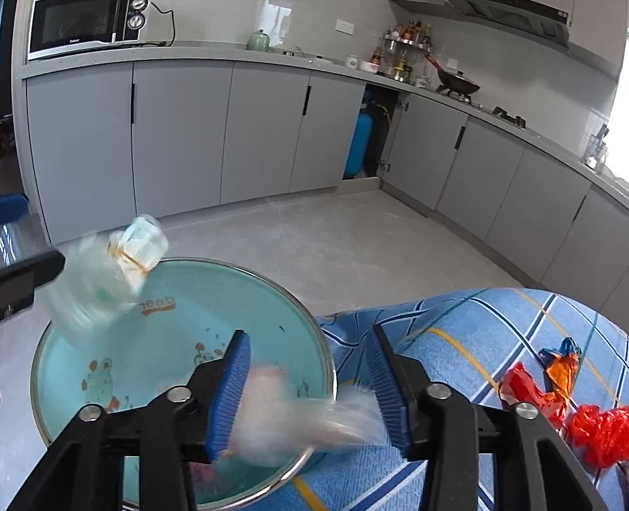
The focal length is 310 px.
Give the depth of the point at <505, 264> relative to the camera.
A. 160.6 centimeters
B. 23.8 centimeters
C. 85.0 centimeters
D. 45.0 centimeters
A.

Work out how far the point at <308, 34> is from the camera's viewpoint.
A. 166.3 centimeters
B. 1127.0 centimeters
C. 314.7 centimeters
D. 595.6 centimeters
A.

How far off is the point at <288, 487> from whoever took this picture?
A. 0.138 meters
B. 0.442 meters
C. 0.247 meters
A.

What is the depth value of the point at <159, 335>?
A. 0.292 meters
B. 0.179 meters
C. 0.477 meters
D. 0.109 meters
A.

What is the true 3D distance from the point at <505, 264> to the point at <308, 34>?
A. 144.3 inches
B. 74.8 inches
B.

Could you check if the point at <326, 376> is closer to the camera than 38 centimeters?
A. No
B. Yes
B.

